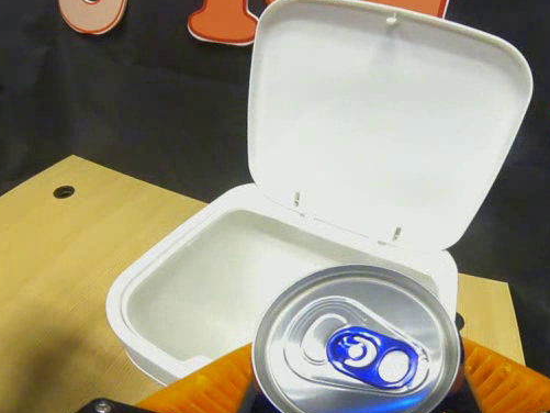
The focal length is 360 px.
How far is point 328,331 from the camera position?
0.110 meters

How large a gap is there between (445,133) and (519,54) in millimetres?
77

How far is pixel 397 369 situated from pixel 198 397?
0.066m

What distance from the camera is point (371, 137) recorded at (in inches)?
9.16

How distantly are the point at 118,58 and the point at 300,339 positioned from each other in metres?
0.613

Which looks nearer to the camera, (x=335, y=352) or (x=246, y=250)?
(x=335, y=352)

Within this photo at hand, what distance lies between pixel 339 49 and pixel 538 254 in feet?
1.669

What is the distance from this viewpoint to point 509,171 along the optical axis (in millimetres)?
386

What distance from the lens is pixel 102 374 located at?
15.91 inches

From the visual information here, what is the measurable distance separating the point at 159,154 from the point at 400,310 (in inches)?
25.12

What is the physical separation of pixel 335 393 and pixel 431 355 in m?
0.034

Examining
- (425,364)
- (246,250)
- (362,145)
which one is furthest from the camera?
(246,250)

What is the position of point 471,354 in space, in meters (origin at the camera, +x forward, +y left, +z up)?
(0.107, -0.070, -0.065)

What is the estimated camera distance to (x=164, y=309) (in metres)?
0.243

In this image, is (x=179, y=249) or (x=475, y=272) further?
(x=475, y=272)

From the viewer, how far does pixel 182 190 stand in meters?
0.717

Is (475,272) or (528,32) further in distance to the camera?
(475,272)

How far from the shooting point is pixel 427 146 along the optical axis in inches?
8.45

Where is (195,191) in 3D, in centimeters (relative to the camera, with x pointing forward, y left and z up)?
(69.9, 16.1, 3.2)

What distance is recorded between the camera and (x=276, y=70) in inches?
9.35

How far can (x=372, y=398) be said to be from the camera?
93 mm

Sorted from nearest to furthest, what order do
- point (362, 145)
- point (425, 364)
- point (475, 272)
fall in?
1. point (425, 364)
2. point (362, 145)
3. point (475, 272)

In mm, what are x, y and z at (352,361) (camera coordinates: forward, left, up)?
(101, -22, -57)
